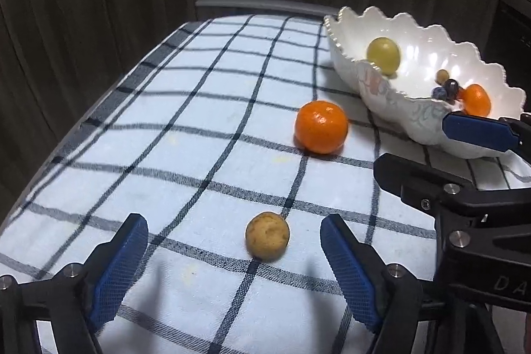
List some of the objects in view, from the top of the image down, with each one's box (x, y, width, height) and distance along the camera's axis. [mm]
- white scalloped bowl: [325, 6, 200, 152], 172 mm
- green grape: [367, 37, 34, 39], 271 mm
- dark blueberry: [443, 78, 17, 22], 243 mm
- dark blueberry: [431, 87, 16, 14], 247 mm
- orange cherry tomato: [295, 100, 53, 54], 193 mm
- small brown potato: [245, 212, 45, 49], 140 mm

